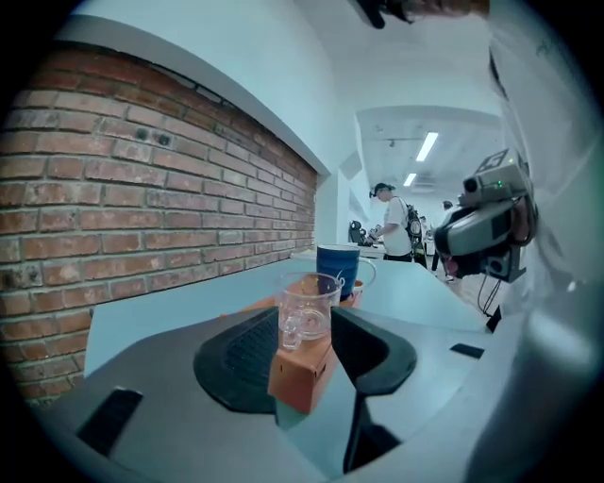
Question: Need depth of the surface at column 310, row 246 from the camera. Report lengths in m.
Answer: It's 1.142 m away.

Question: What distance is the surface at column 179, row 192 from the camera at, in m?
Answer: The surface at column 179, row 192 sits about 0.334 m away.

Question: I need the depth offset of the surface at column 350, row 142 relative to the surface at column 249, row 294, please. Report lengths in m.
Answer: Just about 0.621 m.

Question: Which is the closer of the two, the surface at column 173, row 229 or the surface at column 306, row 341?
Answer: The closer one is the surface at column 306, row 341.

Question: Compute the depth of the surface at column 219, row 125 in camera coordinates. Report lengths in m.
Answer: Close to 0.398 m.

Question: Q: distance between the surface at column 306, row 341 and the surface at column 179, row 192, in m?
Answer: It's about 0.494 m.

